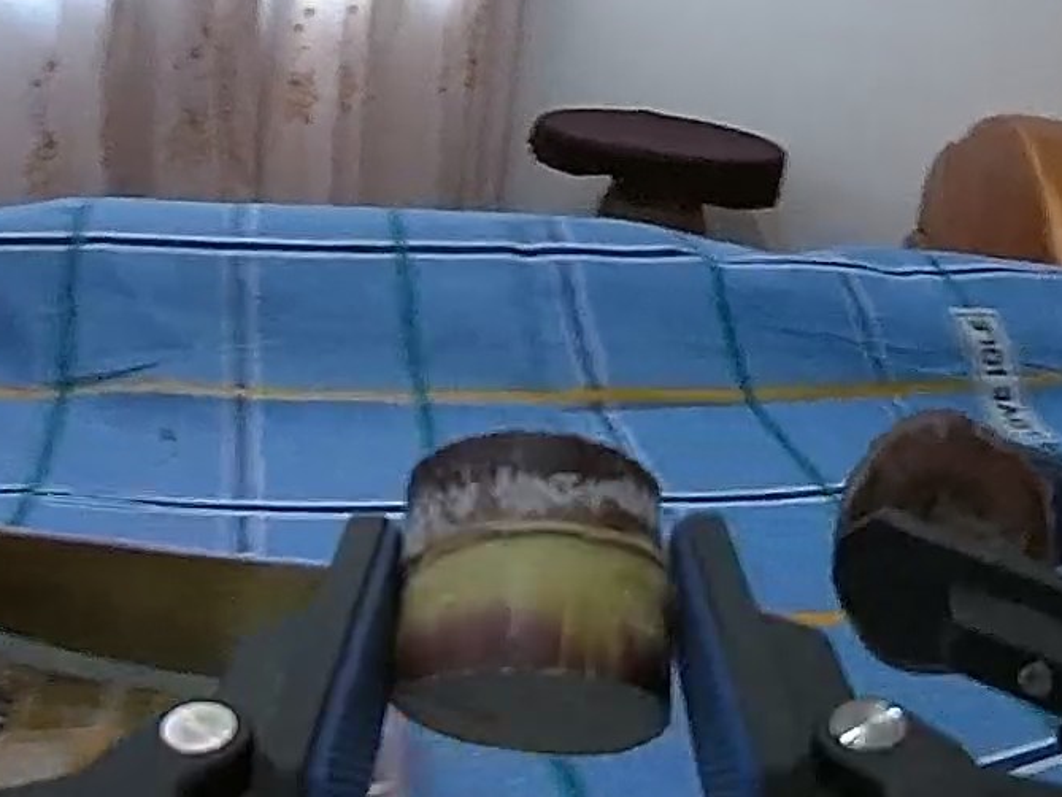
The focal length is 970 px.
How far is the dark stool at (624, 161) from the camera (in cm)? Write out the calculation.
True size ~ 57.1 cm
Endpoints: (531, 143), (779, 193)
Size in pixels = sqrt((779 - 531)**2 + (193 - 143)**2) = 253 px
Depth = focal length * true size / size in pixels = 970 * 57.1 / 253 = 218.9 cm
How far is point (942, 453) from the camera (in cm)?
14.6
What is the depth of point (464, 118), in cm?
236.7
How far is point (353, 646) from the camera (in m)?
0.091
